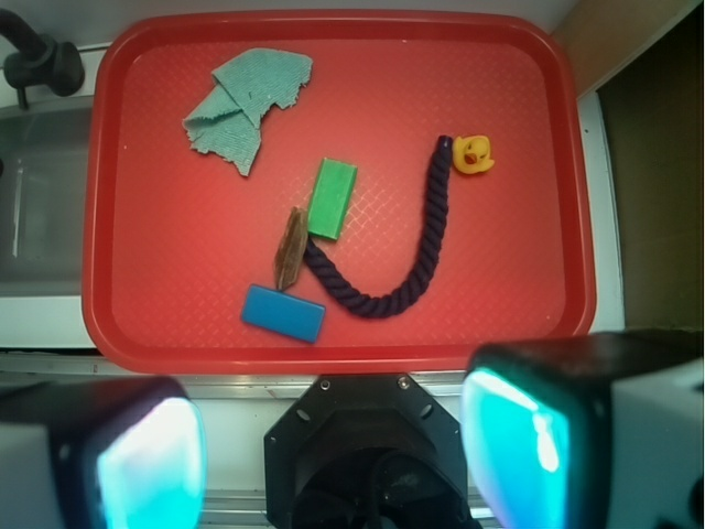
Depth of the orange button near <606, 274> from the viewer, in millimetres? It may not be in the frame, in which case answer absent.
absent
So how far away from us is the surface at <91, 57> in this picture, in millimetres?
311 mm.
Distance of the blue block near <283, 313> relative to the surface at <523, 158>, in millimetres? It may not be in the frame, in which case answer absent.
240 mm.
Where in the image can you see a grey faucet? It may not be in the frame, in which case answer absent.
<39, 61>
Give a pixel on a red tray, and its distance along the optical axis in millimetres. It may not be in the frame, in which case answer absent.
<166, 276>, 291 mm
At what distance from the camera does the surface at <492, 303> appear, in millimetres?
293 mm.
